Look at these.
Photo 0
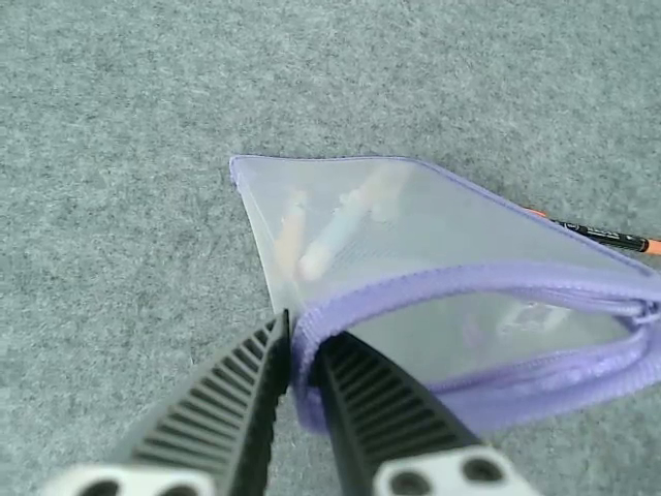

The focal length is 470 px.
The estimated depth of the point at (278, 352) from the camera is 12 cm.
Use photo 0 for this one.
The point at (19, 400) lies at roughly 26 cm from the camera.
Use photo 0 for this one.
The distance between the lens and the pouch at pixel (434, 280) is 12 cm.
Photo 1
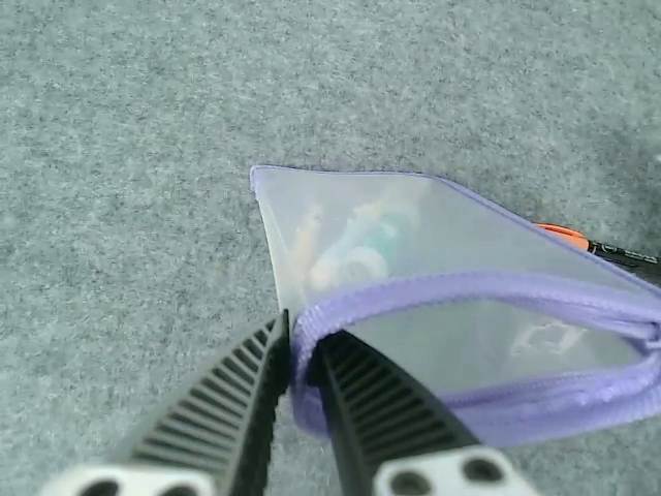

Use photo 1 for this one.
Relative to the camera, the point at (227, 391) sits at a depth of 10 cm.
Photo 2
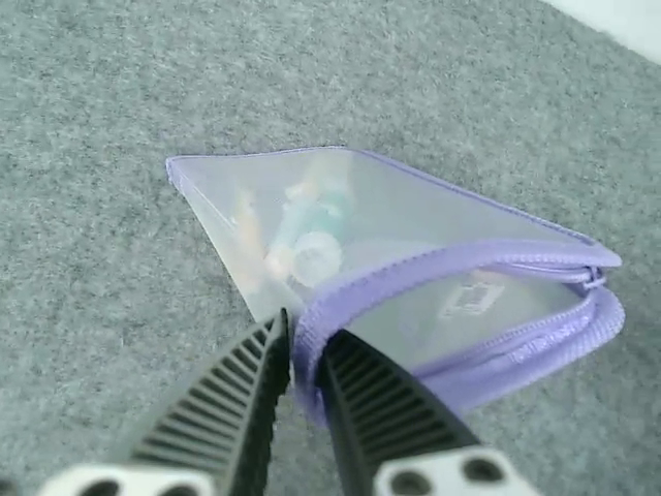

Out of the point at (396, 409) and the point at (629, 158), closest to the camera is the point at (396, 409).
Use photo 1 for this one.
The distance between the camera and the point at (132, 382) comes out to 27 cm.
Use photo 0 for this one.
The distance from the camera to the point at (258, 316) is 29 cm.
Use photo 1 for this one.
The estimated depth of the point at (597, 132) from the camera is 35 cm.
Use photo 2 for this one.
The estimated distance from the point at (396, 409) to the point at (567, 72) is 40 cm.
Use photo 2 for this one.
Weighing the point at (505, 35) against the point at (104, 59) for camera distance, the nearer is the point at (104, 59).
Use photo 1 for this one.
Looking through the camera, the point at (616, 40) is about 37 cm away.
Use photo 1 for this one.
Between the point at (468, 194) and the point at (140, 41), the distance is 25 cm.
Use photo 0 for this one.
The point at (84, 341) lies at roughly 27 cm from the camera.
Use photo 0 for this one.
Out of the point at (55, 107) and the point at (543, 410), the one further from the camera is the point at (55, 107).
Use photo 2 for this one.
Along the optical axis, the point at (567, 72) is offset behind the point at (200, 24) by 8 cm.
